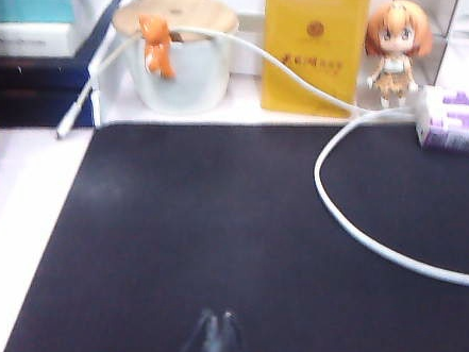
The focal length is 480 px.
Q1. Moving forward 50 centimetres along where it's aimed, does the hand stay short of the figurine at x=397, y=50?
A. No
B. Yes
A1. A. No

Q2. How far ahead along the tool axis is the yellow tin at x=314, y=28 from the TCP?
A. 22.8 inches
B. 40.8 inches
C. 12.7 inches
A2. C. 12.7 inches

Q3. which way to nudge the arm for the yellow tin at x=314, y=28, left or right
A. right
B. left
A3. A. right

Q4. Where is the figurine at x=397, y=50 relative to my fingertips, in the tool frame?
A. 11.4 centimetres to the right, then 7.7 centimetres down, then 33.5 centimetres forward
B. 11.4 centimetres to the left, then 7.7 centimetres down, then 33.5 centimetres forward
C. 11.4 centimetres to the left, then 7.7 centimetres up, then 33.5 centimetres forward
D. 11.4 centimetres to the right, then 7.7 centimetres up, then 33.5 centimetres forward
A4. A. 11.4 centimetres to the right, then 7.7 centimetres down, then 33.5 centimetres forward

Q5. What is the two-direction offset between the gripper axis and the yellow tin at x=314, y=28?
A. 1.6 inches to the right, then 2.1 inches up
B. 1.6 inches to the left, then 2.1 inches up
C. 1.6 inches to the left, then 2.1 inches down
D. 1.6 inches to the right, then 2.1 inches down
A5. D. 1.6 inches to the right, then 2.1 inches down

